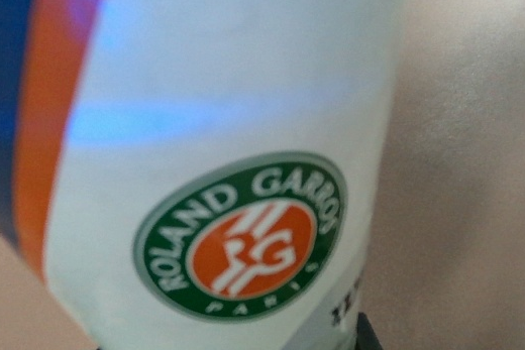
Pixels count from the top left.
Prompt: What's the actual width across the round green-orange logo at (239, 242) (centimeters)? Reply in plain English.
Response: 4.4 cm

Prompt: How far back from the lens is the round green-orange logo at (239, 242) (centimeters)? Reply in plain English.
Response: Roughly 7.5 cm.

